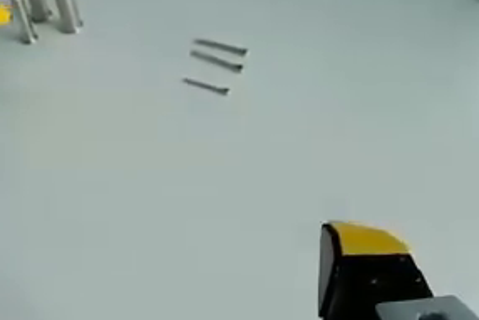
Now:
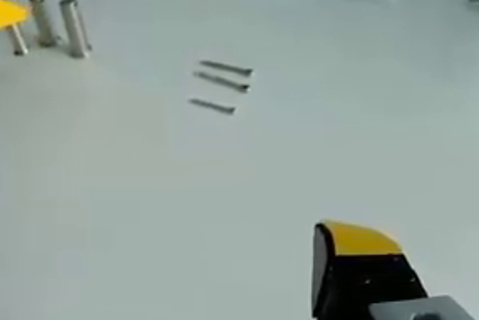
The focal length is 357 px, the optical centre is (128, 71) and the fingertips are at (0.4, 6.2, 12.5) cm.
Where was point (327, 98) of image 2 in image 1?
[324, 82]
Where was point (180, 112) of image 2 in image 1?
[173, 93]
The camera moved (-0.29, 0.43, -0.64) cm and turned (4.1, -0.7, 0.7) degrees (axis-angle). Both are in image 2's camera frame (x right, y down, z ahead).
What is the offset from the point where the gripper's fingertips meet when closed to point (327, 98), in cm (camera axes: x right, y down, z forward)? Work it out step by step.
Match in image 1: (324, 82)
Lens distortion: too large to triangulate
Depth ~ 27.1 cm
Right of the camera ~ 17.0 cm
Down from the camera ~ 2.3 cm
Offset = (right, down, depth) - fingertips = (17.0, 2.3, 27.1) - (0.4, 6.2, 12.5) = (16.6, -3.9, 14.6) cm
Between the fingers? no
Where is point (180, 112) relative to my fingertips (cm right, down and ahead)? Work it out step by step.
Match in image 1: (173, 93)
Lens distortion: small
With the camera's turn undone = (173, 93) rotated by (-4.1, 0.7, -0.7) degrees = (178, 118)
Parallax in y = 118 - 112 = 6 px, too small to triangulate
Depth ~ 29.2 cm
Right of the camera = (x - centre x) * depth / focal length = (180 - 128) * 29.2 / 357 = 4.3 cm
Down from the camera = (y - centre y) * depth / focal length = (112 - 71) * 29.2 / 357 = 3.4 cm
Offset = (right, down, depth) - fingertips = (4.3, 3.4, 29.2) - (0.4, 6.2, 12.5) = (3.9, -2.8, 16.7) cm
Between the fingers? no
